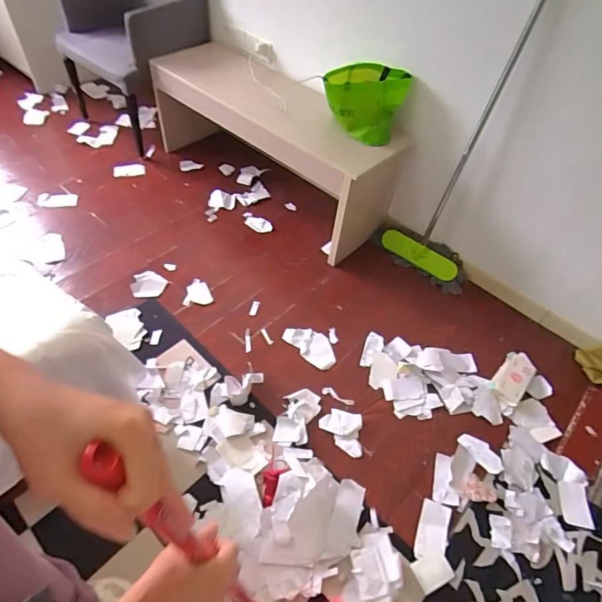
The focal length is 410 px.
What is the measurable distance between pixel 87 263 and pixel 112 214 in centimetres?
30.4

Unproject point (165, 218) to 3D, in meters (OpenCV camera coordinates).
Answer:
(-0.661, -0.403, 2.015)

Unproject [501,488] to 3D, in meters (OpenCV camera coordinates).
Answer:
(0.619, 0.580, 1.274)

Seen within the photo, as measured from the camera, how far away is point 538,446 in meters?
1.380

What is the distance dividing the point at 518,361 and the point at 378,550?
0.869 m

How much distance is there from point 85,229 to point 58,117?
3.151ft

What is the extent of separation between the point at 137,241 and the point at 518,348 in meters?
1.649

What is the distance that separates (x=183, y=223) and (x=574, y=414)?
1.815 m

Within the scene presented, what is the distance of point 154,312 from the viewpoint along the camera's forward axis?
157.9 cm

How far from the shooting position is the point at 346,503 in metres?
1.202

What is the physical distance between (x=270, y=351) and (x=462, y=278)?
91.1 centimetres

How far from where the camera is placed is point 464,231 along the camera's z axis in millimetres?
1751

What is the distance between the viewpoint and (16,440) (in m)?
0.246

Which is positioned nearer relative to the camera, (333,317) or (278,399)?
(278,399)

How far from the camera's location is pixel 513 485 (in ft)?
4.217

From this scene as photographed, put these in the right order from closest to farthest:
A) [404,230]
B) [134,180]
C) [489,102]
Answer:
[489,102] → [404,230] → [134,180]

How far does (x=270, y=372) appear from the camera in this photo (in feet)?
4.834

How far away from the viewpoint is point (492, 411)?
1.429 m

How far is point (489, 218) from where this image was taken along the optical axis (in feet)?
5.492

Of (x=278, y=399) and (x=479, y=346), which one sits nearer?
(x=278, y=399)

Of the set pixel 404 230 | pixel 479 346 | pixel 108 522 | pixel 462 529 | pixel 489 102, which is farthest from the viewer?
pixel 404 230

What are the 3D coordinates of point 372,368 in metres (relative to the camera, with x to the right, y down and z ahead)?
(0.261, 0.249, 1.512)
